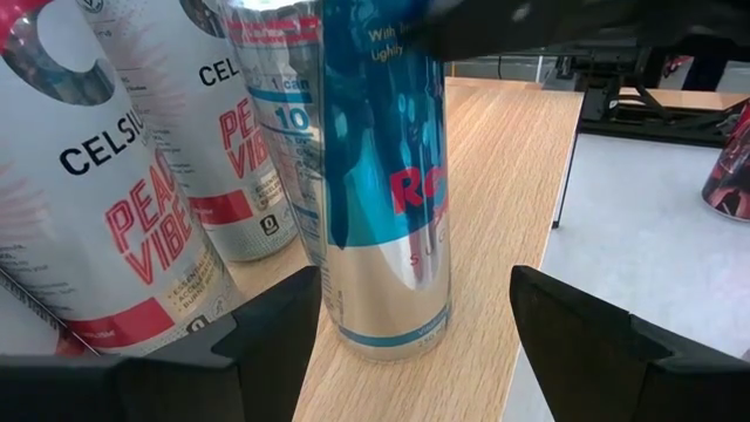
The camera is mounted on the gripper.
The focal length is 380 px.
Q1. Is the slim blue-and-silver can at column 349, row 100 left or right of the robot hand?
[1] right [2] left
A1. [2] left

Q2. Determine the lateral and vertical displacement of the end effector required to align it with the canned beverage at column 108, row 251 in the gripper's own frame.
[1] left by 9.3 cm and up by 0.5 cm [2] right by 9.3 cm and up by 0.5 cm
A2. [1] left by 9.3 cm and up by 0.5 cm

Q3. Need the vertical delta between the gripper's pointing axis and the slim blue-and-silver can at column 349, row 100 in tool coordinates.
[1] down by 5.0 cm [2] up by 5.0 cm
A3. [2] up by 5.0 cm

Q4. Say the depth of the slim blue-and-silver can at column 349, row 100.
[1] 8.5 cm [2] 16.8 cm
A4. [1] 8.5 cm

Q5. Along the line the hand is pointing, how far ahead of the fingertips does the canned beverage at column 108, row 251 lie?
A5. 0.8 cm

